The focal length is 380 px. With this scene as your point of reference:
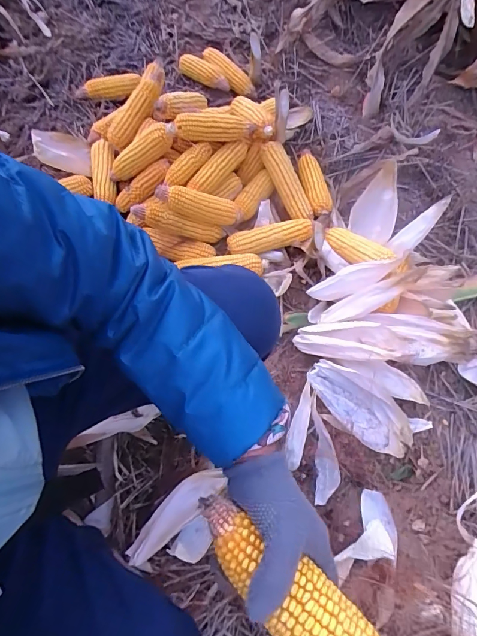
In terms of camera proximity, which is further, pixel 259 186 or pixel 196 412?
pixel 259 186

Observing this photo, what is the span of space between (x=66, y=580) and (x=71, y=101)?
3.640 feet

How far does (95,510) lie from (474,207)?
39.51 inches

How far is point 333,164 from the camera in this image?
0.962 meters

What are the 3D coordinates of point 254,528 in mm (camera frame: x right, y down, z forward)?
(13, 169, 305)

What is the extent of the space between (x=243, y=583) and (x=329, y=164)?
0.928 m

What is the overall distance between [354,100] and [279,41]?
1.130 feet

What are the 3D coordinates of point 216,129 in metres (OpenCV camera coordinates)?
(-0.051, -0.428, 0.862)

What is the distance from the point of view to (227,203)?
83.4 cm

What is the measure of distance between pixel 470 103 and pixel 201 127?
2.651ft

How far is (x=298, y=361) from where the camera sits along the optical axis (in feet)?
2.549

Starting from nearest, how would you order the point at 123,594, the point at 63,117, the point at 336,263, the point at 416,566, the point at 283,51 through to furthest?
the point at 123,594 → the point at 416,566 → the point at 336,263 → the point at 63,117 → the point at 283,51

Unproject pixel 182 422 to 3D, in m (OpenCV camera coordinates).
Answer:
(-0.048, 0.089, 0.325)

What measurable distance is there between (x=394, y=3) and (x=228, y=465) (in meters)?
1.366

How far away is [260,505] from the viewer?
0.972 feet

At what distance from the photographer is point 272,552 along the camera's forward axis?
27.9cm

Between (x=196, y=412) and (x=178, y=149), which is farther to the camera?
(x=178, y=149)

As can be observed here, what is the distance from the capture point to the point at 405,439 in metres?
0.674

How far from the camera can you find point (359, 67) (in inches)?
42.76

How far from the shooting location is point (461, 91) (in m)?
1.069

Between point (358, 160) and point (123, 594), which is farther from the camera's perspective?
point (358, 160)

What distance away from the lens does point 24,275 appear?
0.769 ft

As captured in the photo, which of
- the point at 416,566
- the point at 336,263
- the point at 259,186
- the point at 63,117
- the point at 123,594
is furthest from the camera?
the point at 63,117
